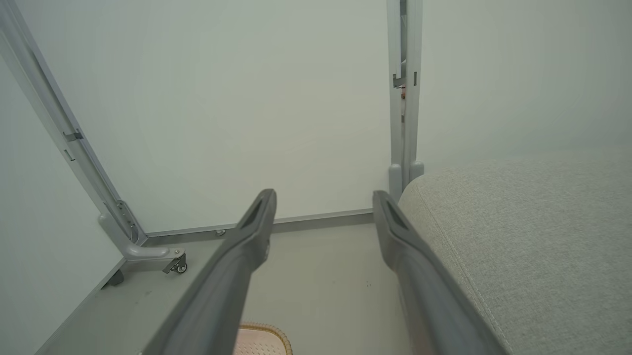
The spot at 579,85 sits 23.7 inches from the camera.
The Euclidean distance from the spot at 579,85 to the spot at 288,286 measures 37.4 inches.
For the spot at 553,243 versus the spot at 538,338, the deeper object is the spot at 553,243.
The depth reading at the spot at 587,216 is 10.6 inches.
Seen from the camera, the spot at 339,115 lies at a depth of 26.5 inches.
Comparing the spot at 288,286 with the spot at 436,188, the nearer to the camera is the spot at 436,188.
